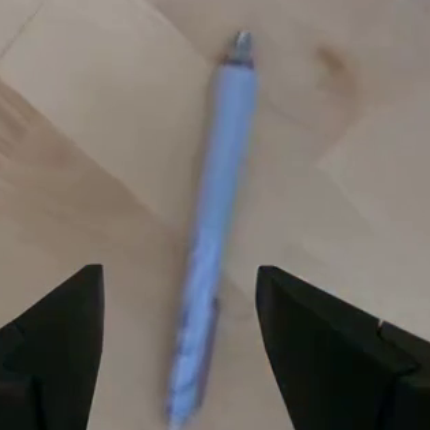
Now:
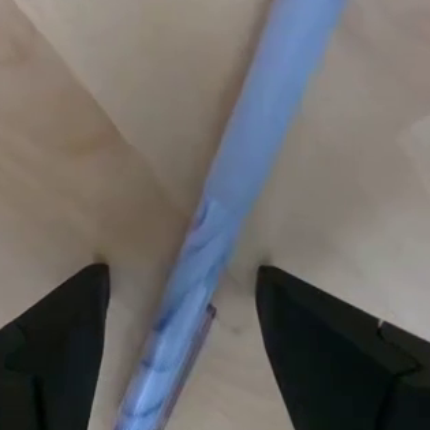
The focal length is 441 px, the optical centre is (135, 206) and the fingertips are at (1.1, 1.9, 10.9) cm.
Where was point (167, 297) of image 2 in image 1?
[184, 301]
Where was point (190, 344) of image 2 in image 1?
[206, 332]
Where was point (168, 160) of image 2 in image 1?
[169, 208]
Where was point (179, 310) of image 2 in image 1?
[193, 308]
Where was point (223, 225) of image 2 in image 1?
[212, 241]
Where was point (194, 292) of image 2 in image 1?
[200, 293]
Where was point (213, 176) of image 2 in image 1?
[199, 212]
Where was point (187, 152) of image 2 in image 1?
[180, 200]
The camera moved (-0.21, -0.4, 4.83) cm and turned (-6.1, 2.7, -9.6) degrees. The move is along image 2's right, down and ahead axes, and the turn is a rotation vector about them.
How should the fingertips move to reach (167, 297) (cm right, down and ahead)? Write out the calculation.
In image 1: (184, 301)
Lens distortion: small
With the camera's turn undone = (184, 301) rotated by (6.1, -2.7, 9.6) degrees = (150, 258)
Disparity in y = 258 - 297 = -39 px
Pixels from centre = 258 - 206 = 52 px
Depth = (focal length * move down - pixels from centre * move ahead) / disparity = (441 * (-0.4) - 52 * 4.83) / (-39) = (-176.4 - 251.16) / (-39) = -427.56 / (-39) = 11.0 cm
Right of the camera = (x - centre x) * depth / focal length = (167 - 135) * 11.0 / 441 = 0.8 cm
Down from the camera = (y - centre y) * depth / focal length = (297 - 206) * 11.0 / 441 = 2.3 cm
From the fingertips = (right, down, depth) - fingertips = (0.8, 2.3, 11.0) - (1.1, 1.9, 10.9) = (-0.3, 0.4, 0.1) cm
If I closed now, would that point be between the fingertips? yes
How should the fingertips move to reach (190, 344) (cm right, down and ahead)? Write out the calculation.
In image 1: (206, 332)
Lens distortion: small
With the camera's turn undone = (206, 332) rotated by (6.1, -2.7, 9.6) degrees = (166, 290)
Disparity in y = 290 - 344 = -54 px
Pixels from centre = 290 - 206 = 84 px
Depth = (focal length * move down - pixels from centre * move ahead) / disparity = (441 * (-0.4) - 84 * 4.83) / (-54) = (-176.4 - 405.72) / (-54) = -582.12 / (-54) = 10.8 cm
Right of the camera = (x - centre x) * depth / focal length = (190 - 135) * 10.8 / 441 = 1.3 cm
Down from the camera = (y - centre y) * depth / focal length = (344 - 206) * 10.8 / 441 = 3.4 cm
From the fingertips = (right, down, depth) - fingertips = (1.3, 3.4, 10.8) - (1.1, 1.9, 10.9) = (0.2, 1.5, -0.1) cm
If I closed now, would that point be between the fingertips? maybe
